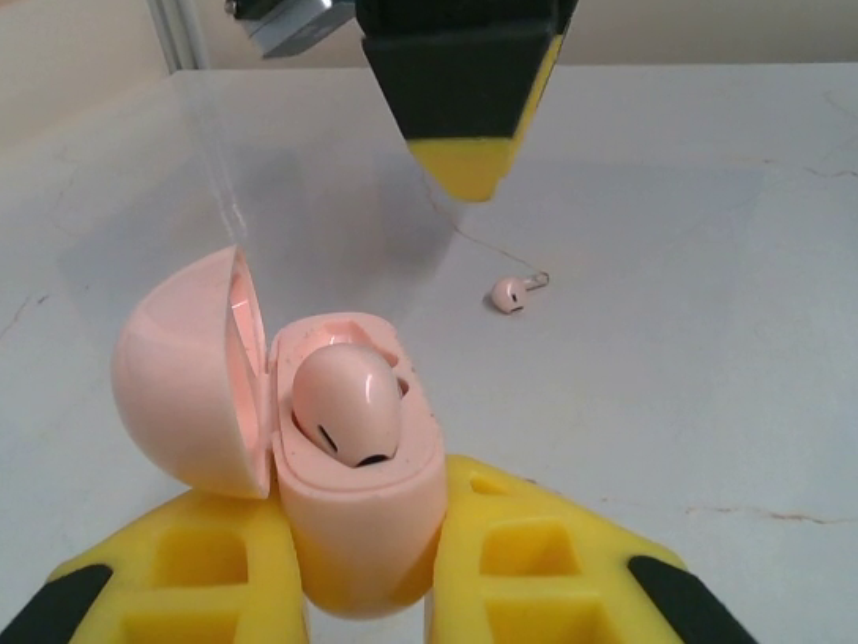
Operator: would the seated pink earbud be more than 3 centimetres across
Write 1 for yes and 0 for no.
Robot: 0
Operator: Based on this photo, what's the distance between the seated pink earbud at (347, 411) and the pink case at (352, 516)? Round it. Reply in plain English.
Robot: About 1 centimetre.
